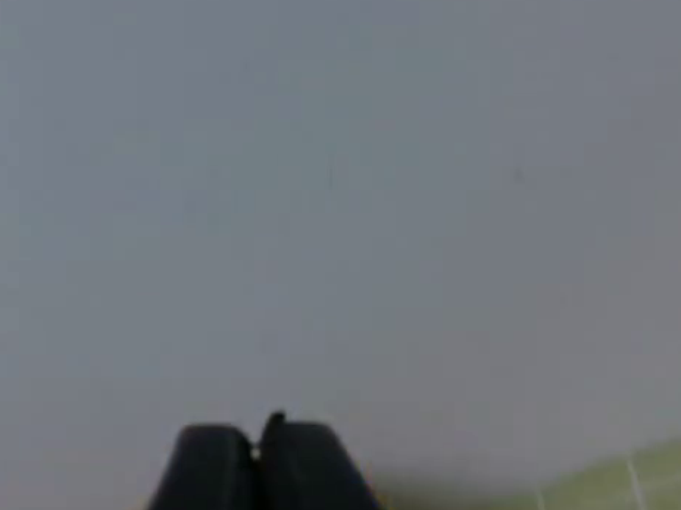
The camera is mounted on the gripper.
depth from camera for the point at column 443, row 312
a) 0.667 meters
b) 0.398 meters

a)

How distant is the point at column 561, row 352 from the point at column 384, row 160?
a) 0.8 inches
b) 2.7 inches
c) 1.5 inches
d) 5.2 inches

d)

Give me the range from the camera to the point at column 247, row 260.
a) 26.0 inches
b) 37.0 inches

a)

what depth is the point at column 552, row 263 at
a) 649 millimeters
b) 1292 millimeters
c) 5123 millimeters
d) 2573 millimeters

a)

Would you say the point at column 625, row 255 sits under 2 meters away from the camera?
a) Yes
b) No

a)

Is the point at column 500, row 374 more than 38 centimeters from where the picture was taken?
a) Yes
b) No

a)

